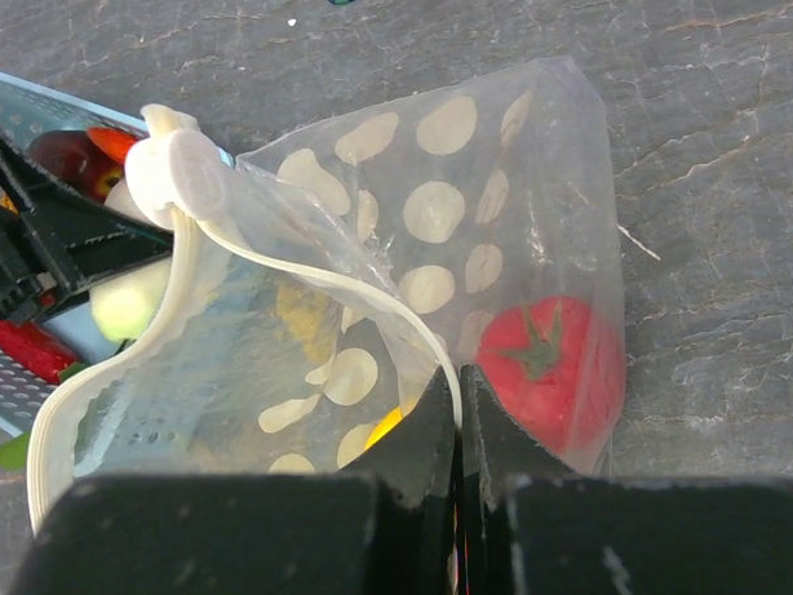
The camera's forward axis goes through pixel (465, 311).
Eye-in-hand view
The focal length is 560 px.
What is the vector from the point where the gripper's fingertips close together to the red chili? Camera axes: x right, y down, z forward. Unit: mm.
(-339, 7, 278)
